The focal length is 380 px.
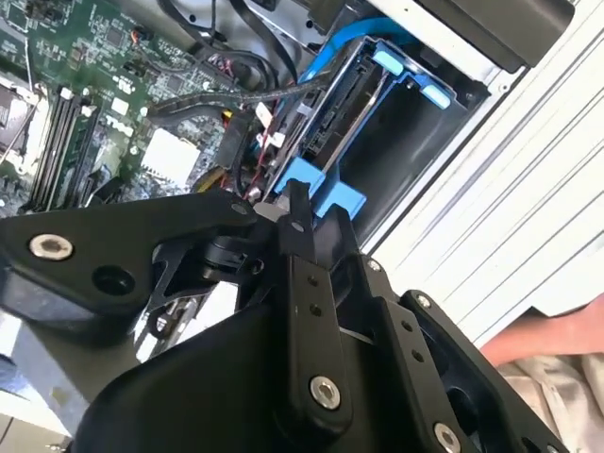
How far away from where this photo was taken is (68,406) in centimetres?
6.3

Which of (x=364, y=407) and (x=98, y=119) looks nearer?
(x=364, y=407)

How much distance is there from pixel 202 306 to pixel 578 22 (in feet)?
1.222

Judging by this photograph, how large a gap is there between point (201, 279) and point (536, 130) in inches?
14.00

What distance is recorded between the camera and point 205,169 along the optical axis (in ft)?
1.188

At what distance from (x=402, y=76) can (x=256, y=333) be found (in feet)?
0.599

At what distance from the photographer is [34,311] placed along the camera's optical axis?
6.5 centimetres

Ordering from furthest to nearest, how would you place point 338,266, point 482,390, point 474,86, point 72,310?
point 474,86, point 338,266, point 482,390, point 72,310

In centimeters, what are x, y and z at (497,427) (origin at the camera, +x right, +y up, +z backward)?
(4.5, -4.6, -8.4)

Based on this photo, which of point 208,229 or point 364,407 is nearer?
point 364,407

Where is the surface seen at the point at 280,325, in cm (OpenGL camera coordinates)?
(-0.4, -2.2, -8.2)

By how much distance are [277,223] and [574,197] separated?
1.247 feet

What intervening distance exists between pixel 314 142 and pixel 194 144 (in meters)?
0.176

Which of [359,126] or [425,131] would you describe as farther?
[425,131]

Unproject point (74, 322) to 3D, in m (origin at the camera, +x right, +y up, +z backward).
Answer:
(-0.040, -0.017, -0.066)

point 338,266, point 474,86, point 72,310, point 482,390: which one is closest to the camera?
point 72,310

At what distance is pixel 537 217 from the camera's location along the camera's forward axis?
1.268 feet

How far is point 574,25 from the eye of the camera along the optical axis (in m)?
0.303

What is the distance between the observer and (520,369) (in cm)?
67.6

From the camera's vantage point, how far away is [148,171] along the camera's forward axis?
36.5 centimetres

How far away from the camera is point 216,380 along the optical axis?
0.066 metres

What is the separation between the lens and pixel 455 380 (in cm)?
9.9

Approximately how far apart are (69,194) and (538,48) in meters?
0.400
